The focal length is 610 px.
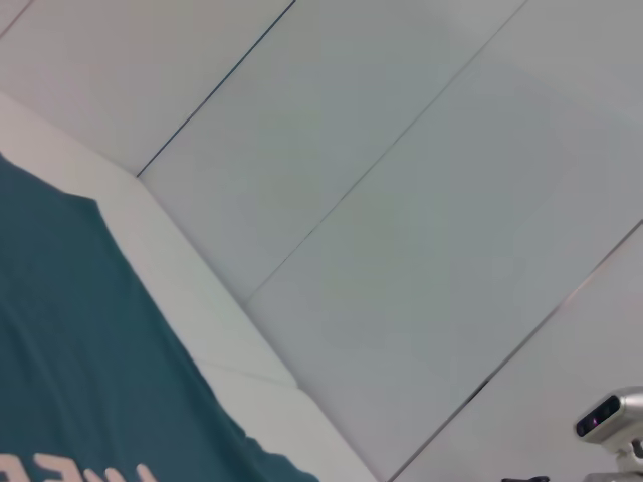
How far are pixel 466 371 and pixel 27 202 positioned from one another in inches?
24.49

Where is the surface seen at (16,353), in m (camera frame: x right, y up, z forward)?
(-0.211, -0.077, 0.438)

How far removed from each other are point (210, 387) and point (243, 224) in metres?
0.51

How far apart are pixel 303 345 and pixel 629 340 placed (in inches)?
18.65

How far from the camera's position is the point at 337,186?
1068mm

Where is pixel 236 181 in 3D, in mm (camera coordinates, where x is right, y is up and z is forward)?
(-148, 121, 1153)

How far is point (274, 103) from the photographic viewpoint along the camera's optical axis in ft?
3.82

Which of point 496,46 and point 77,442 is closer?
point 77,442

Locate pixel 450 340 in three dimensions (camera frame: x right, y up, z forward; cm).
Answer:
(20.2, -14.3, 91.7)

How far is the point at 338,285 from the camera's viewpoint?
3.327ft

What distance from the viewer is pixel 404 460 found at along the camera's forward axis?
2.917 ft

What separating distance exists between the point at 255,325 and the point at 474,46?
1.962 ft

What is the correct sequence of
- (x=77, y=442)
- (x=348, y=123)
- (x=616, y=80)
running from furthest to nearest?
(x=348, y=123)
(x=616, y=80)
(x=77, y=442)

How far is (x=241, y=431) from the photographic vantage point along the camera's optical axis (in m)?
0.63

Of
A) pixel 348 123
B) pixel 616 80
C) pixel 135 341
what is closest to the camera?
pixel 135 341

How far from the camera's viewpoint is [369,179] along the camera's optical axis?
104.8 centimetres

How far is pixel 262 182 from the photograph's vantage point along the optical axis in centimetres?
113.0

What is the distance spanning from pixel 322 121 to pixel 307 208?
16.7 centimetres

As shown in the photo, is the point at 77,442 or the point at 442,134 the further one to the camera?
the point at 442,134

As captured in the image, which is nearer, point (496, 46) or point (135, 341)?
point (135, 341)

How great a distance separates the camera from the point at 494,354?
0.89 meters

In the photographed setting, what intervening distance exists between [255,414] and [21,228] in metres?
0.32

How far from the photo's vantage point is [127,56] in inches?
41.78
